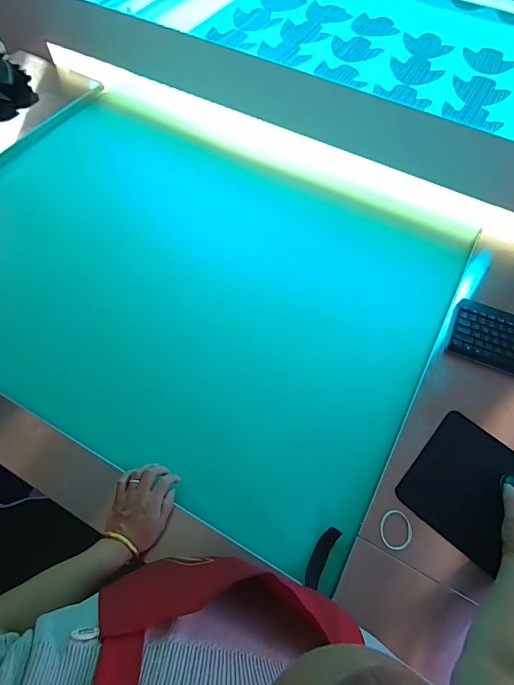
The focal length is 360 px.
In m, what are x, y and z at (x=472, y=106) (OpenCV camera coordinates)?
(0.705, -0.762, 1.216)

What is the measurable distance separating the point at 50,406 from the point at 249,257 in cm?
71.6

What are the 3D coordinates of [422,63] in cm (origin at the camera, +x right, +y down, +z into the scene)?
(59.5, -98.8, 135.1)

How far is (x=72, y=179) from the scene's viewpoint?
3.811 ft

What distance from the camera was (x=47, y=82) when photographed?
53.96 inches

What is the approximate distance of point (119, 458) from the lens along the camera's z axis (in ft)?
2.610

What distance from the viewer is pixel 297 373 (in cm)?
95.5

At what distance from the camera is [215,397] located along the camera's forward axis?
3.079 ft

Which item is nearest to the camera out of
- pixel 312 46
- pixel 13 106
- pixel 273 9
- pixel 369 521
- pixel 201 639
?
pixel 201 639

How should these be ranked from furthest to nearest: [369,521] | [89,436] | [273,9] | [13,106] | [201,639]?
1. [273,9]
2. [13,106]
3. [89,436]
4. [369,521]
5. [201,639]

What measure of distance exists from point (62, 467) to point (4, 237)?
92.4 cm

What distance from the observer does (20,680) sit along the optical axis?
17.6cm

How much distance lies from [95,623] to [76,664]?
0.033 m

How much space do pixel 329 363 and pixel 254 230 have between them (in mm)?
559

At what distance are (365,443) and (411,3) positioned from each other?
1.949 meters

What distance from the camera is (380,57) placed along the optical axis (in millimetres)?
1384

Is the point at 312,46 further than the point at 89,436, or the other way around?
the point at 312,46

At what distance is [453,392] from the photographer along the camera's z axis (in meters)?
0.698

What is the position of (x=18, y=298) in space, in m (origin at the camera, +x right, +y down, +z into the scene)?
(-0.579, -0.102, 0.897)

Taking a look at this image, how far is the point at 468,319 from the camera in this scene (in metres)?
0.755

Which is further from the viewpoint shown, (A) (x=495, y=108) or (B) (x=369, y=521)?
(A) (x=495, y=108)

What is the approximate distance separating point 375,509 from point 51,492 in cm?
138.9
